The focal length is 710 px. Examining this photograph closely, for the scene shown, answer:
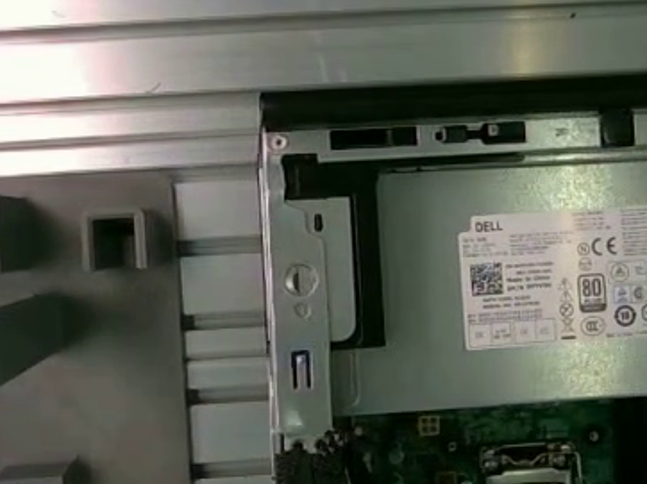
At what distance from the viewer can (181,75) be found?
0.374 meters

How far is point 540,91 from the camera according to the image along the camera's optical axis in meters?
0.220

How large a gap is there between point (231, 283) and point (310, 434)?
175mm

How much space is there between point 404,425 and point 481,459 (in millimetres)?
43

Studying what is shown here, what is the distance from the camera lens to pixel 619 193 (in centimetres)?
23.3

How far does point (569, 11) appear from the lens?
395mm

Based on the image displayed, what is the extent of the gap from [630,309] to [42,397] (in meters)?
0.283

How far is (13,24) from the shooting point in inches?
14.34

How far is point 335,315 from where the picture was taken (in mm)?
214

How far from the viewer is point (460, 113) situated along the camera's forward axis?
0.218 metres

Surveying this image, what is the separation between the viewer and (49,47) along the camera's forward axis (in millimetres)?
366

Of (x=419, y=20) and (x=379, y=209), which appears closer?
(x=379, y=209)

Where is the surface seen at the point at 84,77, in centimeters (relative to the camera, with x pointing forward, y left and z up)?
(36.9, 12.8, 8.8)

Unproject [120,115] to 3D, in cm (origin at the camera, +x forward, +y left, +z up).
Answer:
(37.1, 10.9, 6.8)

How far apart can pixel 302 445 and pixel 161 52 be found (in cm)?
24.2

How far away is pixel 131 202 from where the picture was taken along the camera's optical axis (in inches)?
14.48

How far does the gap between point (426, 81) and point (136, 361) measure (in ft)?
0.708

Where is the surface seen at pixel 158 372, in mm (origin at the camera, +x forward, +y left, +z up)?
(371, 87, -68)

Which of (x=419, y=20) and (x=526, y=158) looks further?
(x=419, y=20)

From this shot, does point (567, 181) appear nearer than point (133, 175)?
Yes

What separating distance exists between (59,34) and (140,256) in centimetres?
13.6
